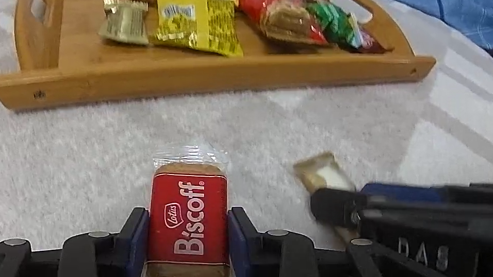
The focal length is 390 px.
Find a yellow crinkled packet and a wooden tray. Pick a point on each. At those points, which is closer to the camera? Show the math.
Yellow crinkled packet: at (190, 21), depth: about 31.7 cm
Wooden tray: at (50, 40), depth: about 28.6 cm
Comparison: 28.6 < 31.7
Closer to the camera: wooden tray
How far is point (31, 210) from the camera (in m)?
0.191
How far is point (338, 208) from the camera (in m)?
0.172
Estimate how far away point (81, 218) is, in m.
0.190
